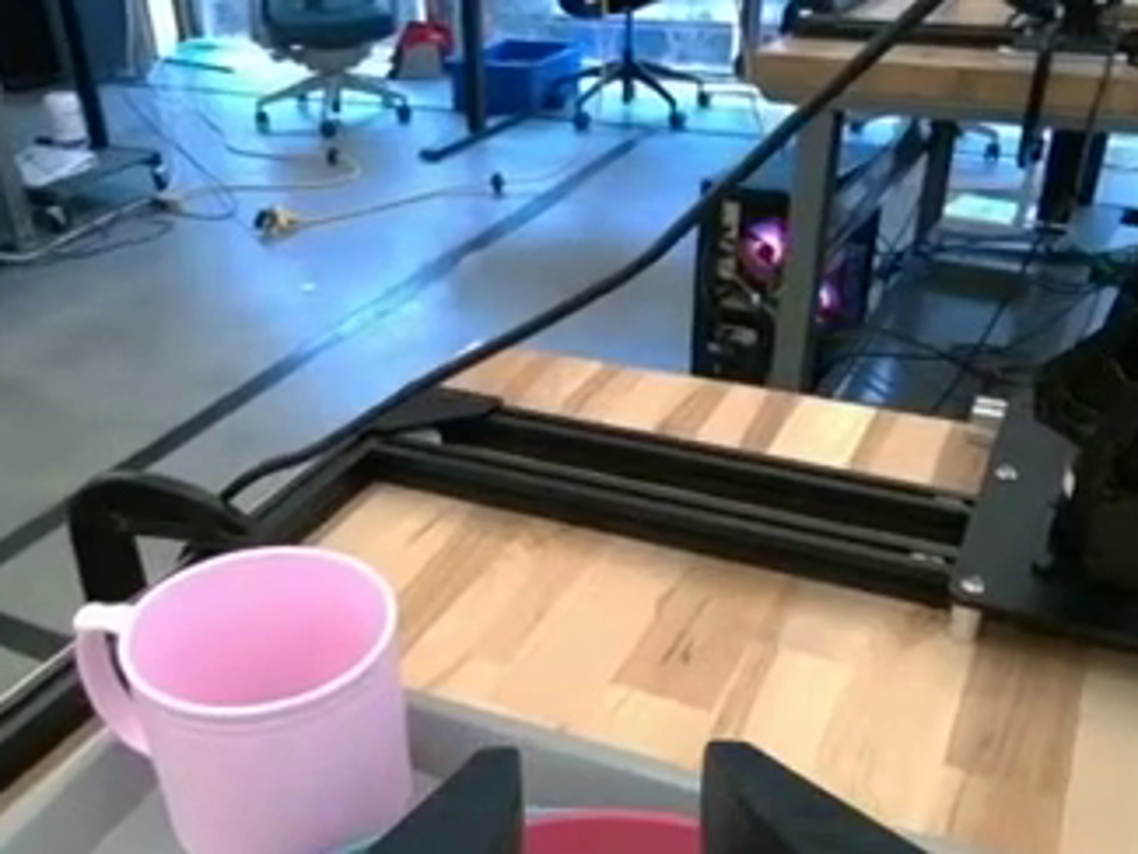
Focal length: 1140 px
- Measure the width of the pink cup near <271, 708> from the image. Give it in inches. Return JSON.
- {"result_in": 3.3}
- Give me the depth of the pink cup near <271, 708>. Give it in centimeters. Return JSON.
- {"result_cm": 32.4}
